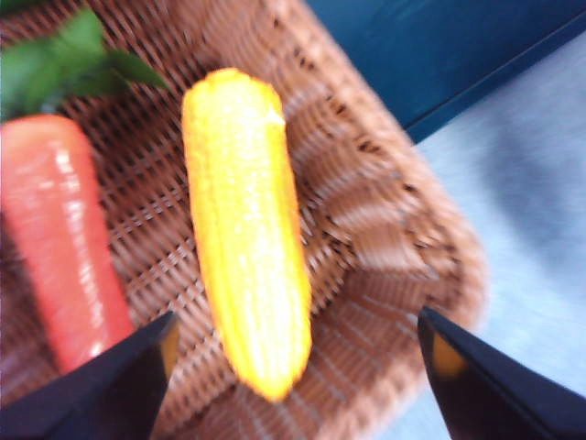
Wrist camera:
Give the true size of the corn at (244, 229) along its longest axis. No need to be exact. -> 5 inches
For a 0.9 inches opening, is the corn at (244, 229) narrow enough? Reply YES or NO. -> NO
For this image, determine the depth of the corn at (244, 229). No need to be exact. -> 6 inches
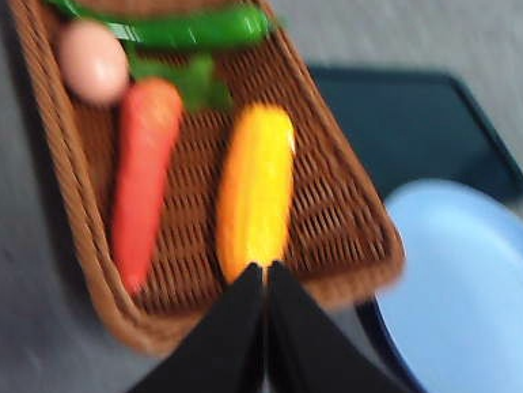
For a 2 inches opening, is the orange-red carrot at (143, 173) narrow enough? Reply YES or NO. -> YES
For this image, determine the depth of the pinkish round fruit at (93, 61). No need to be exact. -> 15 inches
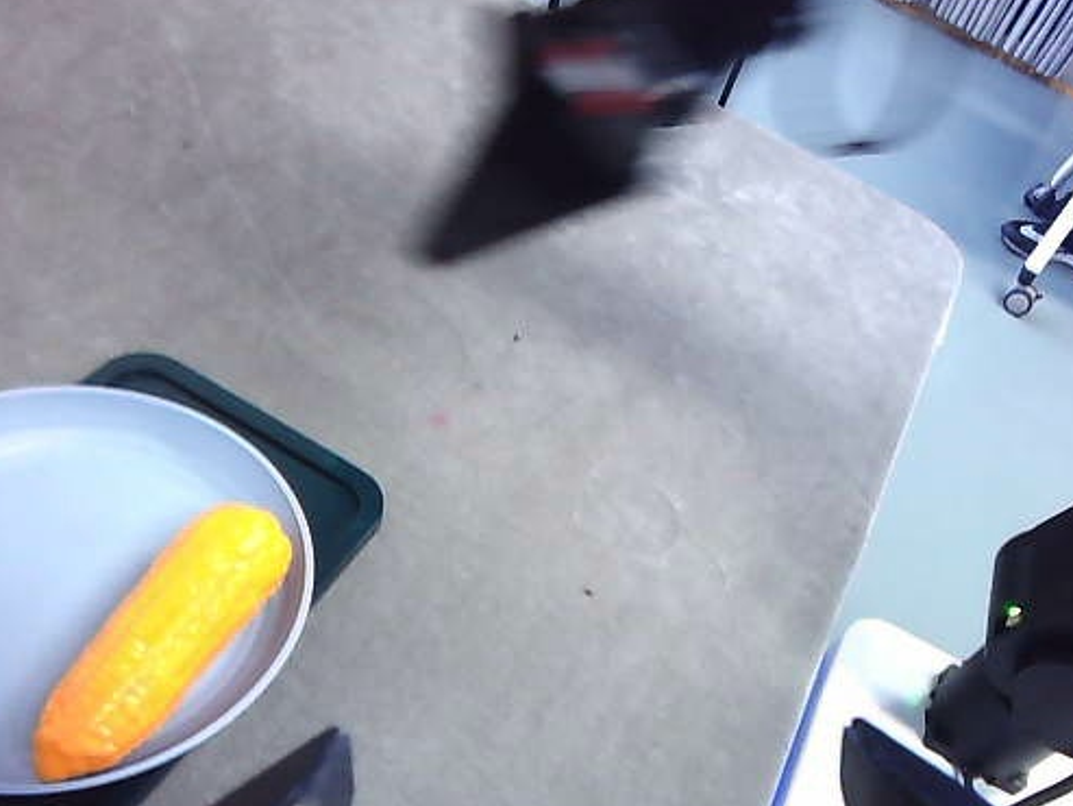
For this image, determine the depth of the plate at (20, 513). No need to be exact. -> 18 inches
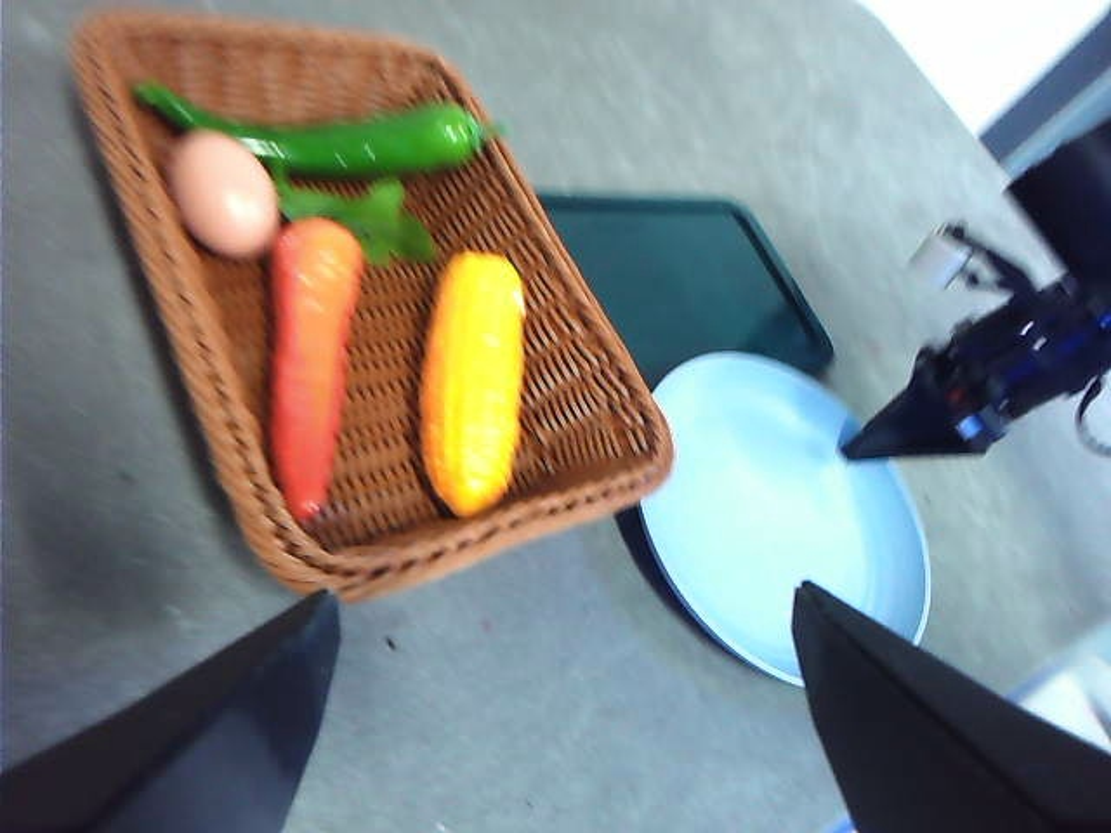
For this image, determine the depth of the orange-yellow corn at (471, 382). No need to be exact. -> 14 inches
